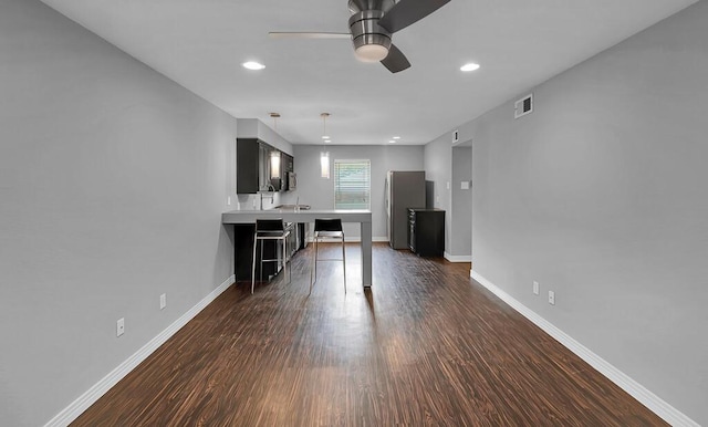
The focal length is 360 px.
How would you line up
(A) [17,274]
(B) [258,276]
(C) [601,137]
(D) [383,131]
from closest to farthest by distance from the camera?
(A) [17,274] → (C) [601,137] → (B) [258,276] → (D) [383,131]

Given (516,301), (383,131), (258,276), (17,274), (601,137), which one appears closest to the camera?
(17,274)

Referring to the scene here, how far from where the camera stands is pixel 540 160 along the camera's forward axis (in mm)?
3492

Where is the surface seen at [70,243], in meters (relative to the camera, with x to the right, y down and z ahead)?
(-1.68, 0.18, 2.13)

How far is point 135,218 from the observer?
9.07 feet

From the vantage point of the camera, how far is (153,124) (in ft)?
9.88

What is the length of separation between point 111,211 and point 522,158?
3.78 meters

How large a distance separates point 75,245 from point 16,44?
1.10 m

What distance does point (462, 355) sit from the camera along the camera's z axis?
9.49 feet

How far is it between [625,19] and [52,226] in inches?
139

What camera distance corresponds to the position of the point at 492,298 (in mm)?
4426

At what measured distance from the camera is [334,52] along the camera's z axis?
270 centimetres

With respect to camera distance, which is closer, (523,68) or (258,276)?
(523,68)

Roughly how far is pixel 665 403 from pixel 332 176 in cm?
743

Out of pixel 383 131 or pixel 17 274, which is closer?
pixel 17 274

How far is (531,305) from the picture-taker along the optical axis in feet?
12.1

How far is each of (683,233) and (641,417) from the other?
3.64ft

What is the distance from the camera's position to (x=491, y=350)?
118 inches

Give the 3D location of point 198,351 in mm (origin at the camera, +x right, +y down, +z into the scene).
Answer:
(-1297, 1149, 2994)

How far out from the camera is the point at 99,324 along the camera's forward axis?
236 centimetres

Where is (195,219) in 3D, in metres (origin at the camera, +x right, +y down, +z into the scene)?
(-1.70, 0.07, 3.85)

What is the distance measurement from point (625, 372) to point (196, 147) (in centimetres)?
422

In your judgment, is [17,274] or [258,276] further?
[258,276]
